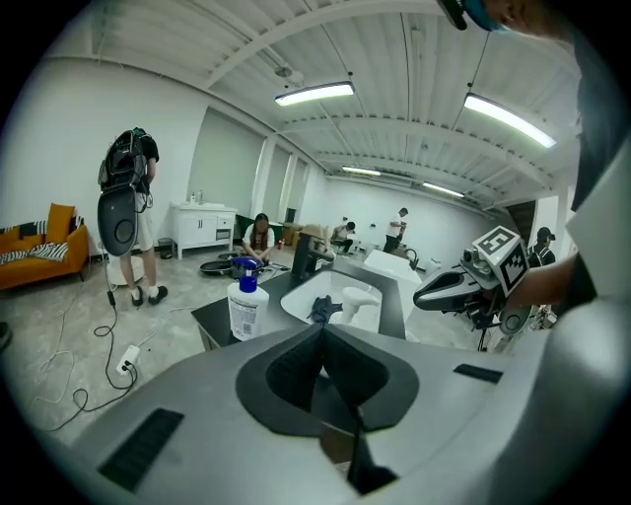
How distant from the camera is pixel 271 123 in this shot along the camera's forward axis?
8.468 ft

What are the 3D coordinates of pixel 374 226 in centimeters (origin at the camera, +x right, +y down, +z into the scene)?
(178.1, -80.1, 460.0)

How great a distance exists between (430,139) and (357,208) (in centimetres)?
294.3

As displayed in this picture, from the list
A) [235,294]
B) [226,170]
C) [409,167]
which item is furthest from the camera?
[409,167]

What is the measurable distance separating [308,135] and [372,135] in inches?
61.02

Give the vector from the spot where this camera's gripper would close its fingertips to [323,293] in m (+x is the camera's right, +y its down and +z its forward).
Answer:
(0.017, 0.151, 0.594)

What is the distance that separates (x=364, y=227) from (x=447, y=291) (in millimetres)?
4786

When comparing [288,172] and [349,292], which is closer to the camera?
[349,292]

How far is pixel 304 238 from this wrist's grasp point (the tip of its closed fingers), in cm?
46.1

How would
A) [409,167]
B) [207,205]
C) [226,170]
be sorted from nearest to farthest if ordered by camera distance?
[207,205]
[226,170]
[409,167]

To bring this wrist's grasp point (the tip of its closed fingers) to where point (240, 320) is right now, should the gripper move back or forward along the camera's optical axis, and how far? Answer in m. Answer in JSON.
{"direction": "forward", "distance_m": 0.125}

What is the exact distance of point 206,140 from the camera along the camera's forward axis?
189.1cm

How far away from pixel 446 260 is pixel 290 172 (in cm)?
544.6

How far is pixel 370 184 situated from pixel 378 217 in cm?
109.1

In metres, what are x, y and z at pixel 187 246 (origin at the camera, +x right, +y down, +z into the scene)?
(-1.996, -0.078, 1.844)

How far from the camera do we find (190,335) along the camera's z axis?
2.714 ft

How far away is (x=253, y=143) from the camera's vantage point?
9.153 ft

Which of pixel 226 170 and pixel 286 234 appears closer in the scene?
pixel 226 170

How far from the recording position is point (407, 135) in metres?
2.108

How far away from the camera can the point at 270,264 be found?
242.3 centimetres

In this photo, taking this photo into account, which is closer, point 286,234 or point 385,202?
point 286,234

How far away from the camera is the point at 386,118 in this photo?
1887mm

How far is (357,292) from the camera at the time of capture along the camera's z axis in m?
0.202

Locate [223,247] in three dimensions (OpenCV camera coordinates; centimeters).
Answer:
(-186.3, -8.1, 262.3)

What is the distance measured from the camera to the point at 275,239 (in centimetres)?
353.0

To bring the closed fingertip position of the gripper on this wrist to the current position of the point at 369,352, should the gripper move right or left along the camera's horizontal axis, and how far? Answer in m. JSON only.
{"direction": "right", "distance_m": 0.017}

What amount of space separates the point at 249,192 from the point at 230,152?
1017mm
